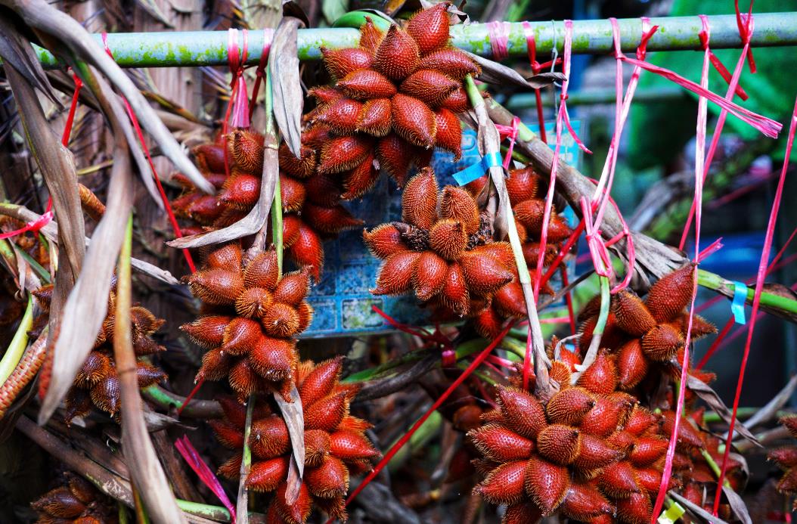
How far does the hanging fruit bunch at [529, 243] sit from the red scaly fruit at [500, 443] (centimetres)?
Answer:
roughly 22.9 cm
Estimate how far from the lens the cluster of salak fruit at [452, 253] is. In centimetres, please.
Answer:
roughly 93.7 cm
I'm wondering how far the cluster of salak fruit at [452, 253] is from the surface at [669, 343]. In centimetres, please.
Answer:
roughly 23.2 cm
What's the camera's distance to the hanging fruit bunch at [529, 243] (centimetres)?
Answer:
roughly 105.8 cm
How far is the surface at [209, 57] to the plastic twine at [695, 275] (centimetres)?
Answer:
roughly 51.7 cm
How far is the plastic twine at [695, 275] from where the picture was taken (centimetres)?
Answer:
roughly 100.3 cm
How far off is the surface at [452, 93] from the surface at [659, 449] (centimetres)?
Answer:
roughly 38.6 cm
